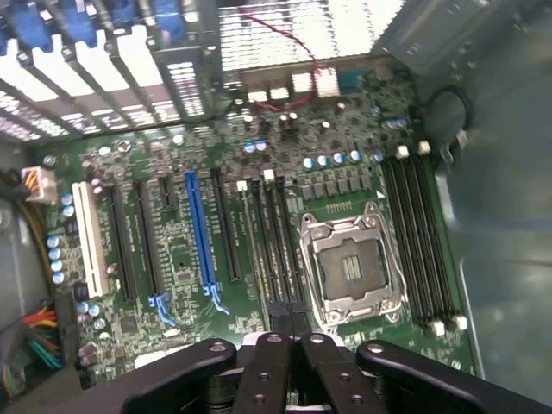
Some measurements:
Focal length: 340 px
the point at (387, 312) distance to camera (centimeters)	28
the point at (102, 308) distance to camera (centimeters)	26
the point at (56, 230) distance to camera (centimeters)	26
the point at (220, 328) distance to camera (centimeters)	27
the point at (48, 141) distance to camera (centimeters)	26
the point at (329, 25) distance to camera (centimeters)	21
